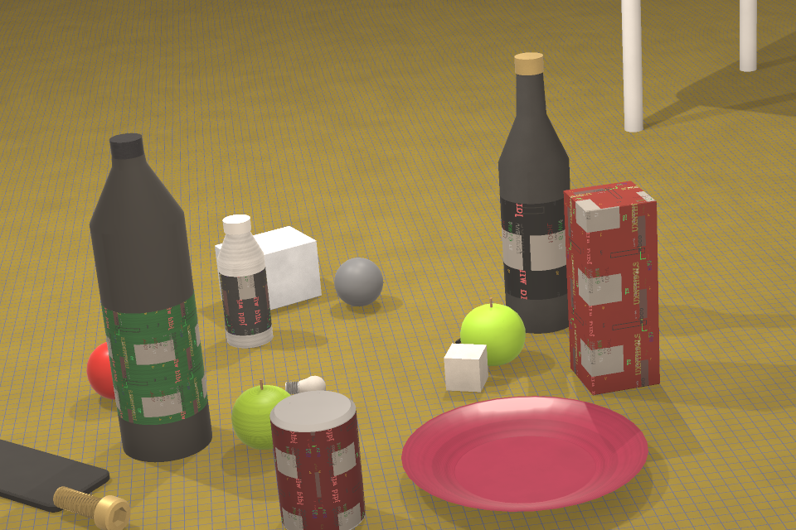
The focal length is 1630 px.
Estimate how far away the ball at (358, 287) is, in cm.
186.8
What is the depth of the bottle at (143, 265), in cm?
156.6
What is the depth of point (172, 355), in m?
1.529
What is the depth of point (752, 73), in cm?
272.0
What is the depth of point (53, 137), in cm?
267.0
